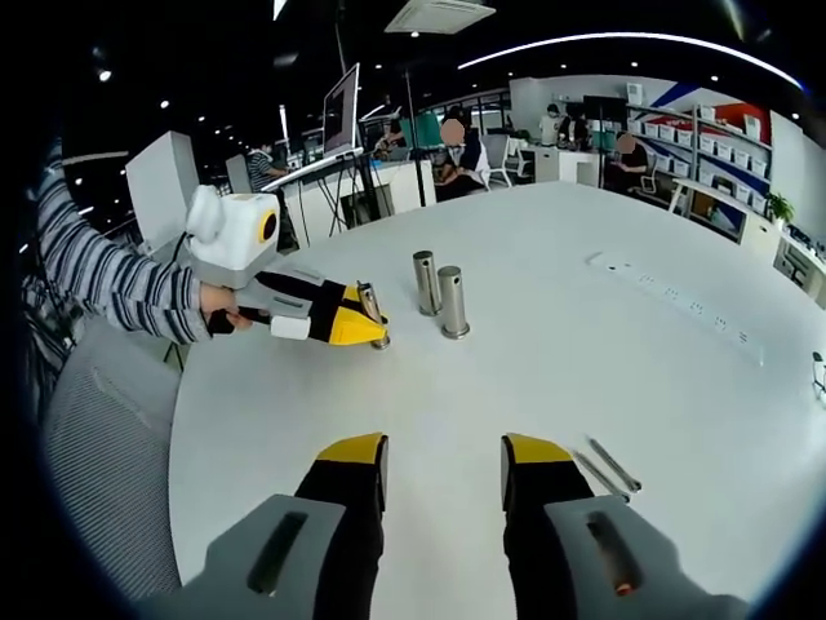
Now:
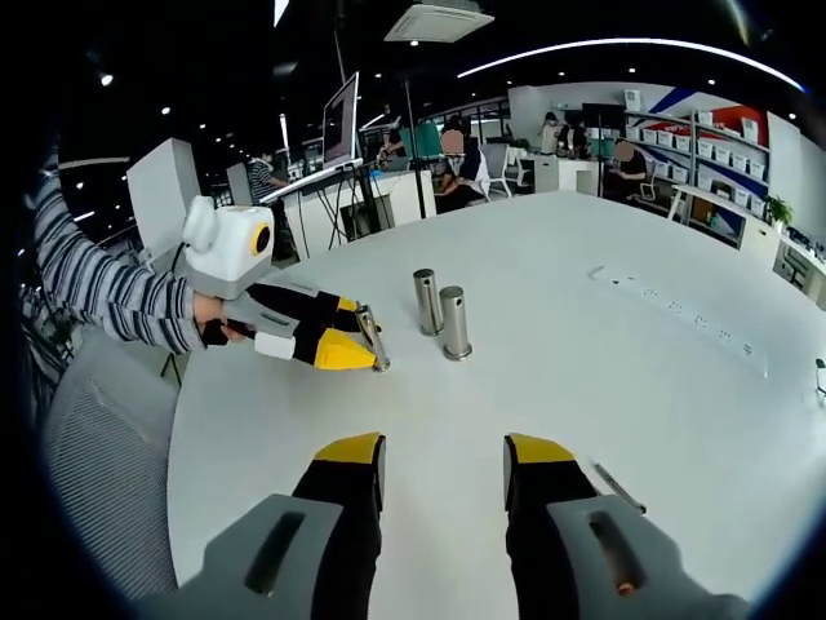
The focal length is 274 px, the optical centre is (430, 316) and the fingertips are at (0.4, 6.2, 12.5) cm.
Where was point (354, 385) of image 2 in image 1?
[357, 365]
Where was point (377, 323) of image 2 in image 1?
[378, 301]
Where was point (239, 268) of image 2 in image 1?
[246, 256]
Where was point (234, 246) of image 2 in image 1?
[241, 234]
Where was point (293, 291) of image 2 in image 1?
[299, 279]
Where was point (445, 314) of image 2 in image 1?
[443, 294]
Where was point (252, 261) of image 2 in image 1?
[259, 249]
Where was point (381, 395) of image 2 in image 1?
[382, 375]
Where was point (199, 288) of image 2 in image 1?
[205, 278]
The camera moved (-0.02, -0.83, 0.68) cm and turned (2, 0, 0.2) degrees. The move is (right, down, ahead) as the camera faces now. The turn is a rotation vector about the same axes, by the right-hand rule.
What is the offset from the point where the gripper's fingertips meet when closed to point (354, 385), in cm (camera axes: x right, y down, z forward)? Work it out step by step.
Same point in image 1: (357, 365)
Lens distortion: too large to triangulate
Depth by eye ~ 23.0 cm
Right of the camera ~ -6.7 cm
Down from the camera ~ 6.1 cm
From the fingertips = (right, down, depth) - fingertips = (-6.7, 6.1, 23.0) - (0.4, 6.2, 12.5) = (-7.1, -0.1, 10.5) cm
Between the fingers? no
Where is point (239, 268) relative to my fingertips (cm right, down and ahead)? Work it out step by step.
Same point in image 1: (246, 256)
Lens distortion: too large to triangulate
Depth by eye ~ 16.5 cm
Right of the camera ~ -14.2 cm
Down from the camera ~ -3.6 cm
From the fingertips = (right, down, depth) - fingertips = (-14.2, -3.6, 16.5) - (0.4, 6.2, 12.5) = (-14.6, -9.8, 4.0) cm
Between the fingers? no
